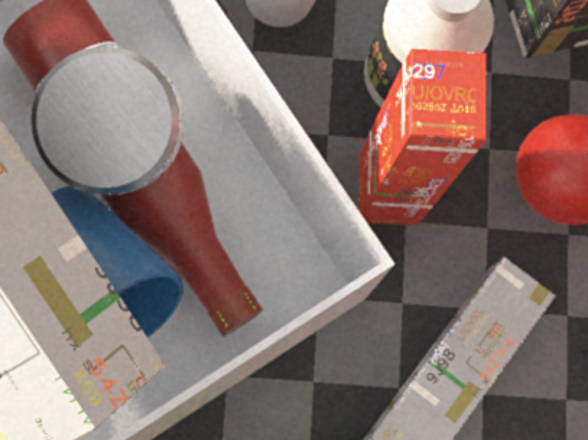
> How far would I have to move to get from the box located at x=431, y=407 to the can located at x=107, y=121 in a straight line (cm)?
Around 25.8 cm.
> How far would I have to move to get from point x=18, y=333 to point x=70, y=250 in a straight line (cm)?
Around 5.6 cm.
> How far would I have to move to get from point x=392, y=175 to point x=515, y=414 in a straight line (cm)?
Around 19.8 cm.
